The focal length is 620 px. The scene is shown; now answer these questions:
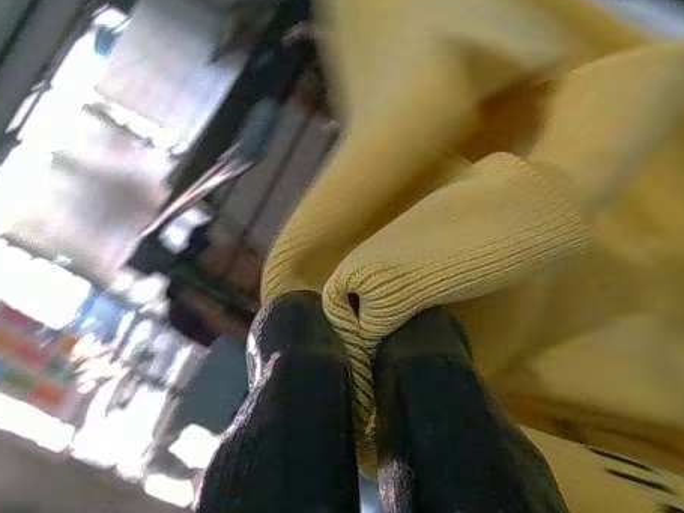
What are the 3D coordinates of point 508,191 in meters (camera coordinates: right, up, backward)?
(0.024, 0.009, -0.089)

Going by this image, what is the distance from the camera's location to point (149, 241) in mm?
950

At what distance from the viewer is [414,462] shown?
0.063 m

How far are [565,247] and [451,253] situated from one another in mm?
17

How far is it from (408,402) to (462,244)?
27mm

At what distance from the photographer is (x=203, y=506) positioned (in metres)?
0.061

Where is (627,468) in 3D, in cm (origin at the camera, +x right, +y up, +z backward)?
(5.1, -3.8, -10.7)

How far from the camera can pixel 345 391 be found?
6.8 cm

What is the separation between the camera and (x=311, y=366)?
70 millimetres

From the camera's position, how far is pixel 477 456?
0.202ft

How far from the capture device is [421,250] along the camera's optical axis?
8.4 cm

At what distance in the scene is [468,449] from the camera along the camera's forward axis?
0.062 m

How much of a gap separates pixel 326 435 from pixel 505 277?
3.8cm

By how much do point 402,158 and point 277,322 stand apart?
1.68 inches

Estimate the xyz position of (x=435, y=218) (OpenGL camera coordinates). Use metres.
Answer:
(0.013, 0.005, -0.088)

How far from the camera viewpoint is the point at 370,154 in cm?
10.7
